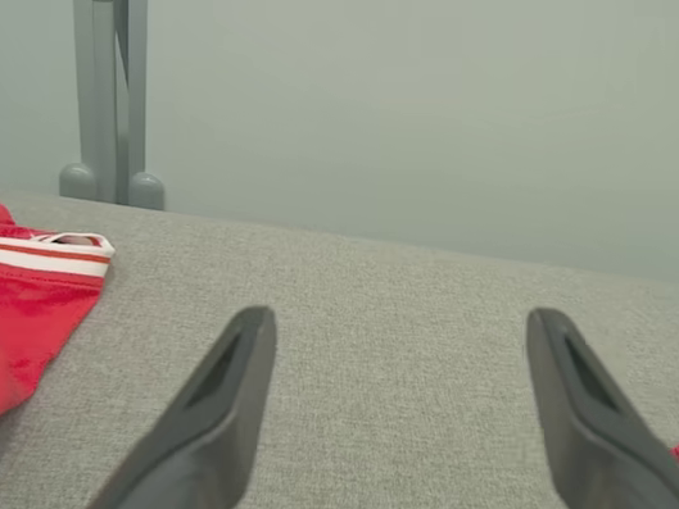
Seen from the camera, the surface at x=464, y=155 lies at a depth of 70 centimetres.
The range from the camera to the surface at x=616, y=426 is 7 centimetres.
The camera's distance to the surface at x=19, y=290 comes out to 28 centimetres.
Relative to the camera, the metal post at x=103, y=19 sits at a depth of 62 centimetres.
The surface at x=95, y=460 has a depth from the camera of 22 centimetres.
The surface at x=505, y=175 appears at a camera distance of 71 centimetres.
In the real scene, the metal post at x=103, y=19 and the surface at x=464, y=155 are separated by 39 centimetres, point to point.
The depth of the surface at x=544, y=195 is 72 centimetres.
